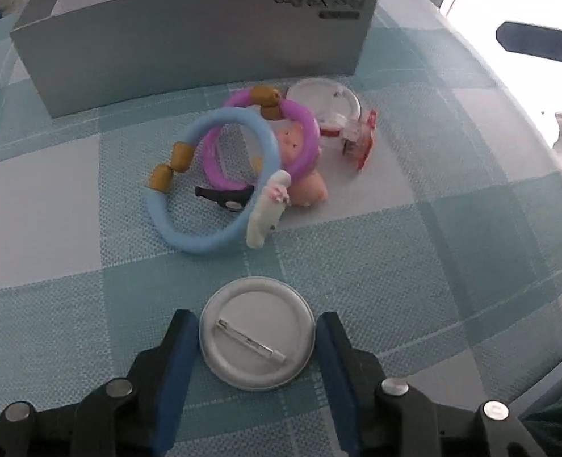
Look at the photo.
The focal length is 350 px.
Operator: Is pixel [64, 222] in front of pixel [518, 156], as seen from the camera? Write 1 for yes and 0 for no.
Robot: 1
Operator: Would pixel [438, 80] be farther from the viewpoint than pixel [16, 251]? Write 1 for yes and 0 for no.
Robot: 1
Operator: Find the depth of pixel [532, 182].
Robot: 0.179 m
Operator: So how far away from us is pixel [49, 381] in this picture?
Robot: 0.105 m
